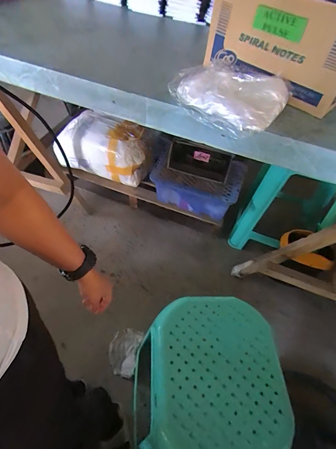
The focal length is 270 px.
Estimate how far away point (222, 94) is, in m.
0.681
